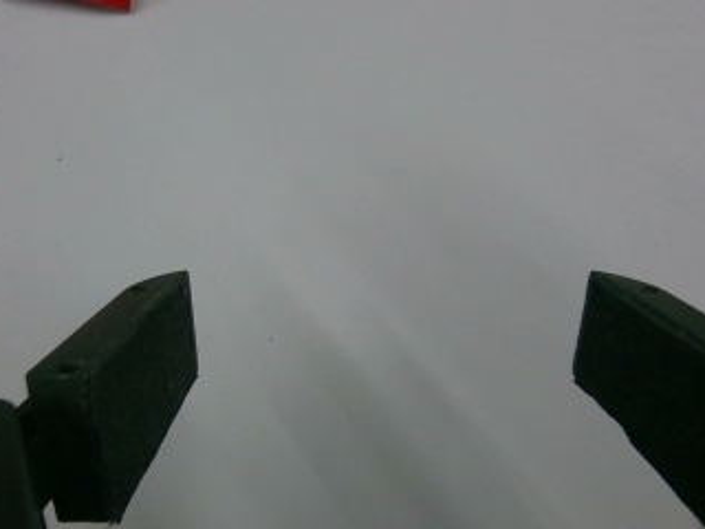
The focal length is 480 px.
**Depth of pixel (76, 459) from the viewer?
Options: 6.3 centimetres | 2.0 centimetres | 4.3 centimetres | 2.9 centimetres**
6.3 centimetres

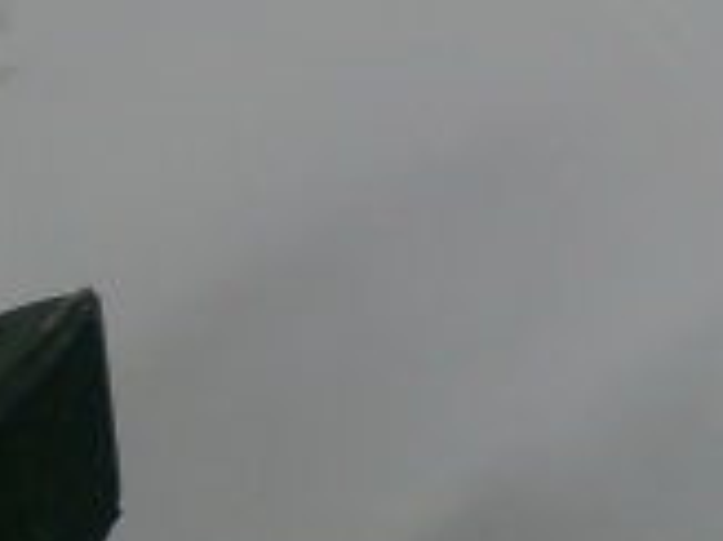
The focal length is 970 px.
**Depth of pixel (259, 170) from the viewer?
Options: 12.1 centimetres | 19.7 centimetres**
19.7 centimetres

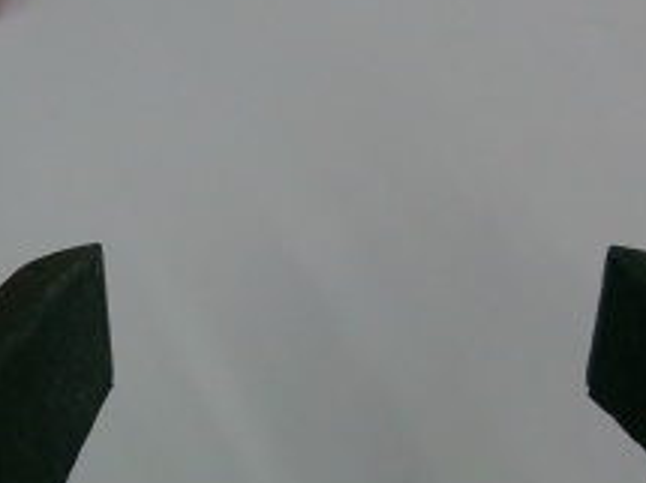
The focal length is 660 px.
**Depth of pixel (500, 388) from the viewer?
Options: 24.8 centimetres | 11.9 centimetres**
24.8 centimetres

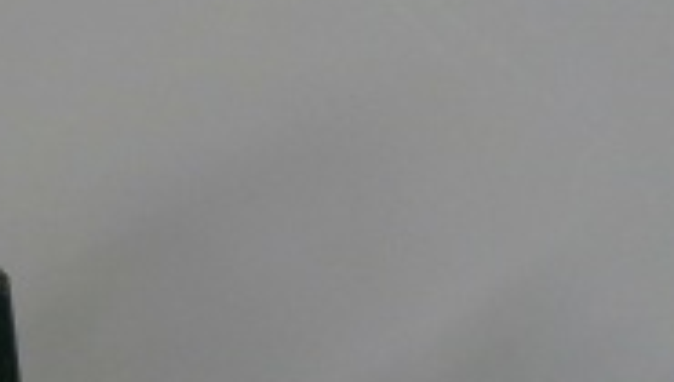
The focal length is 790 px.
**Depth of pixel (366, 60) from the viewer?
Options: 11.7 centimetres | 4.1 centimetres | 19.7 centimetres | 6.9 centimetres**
19.7 centimetres

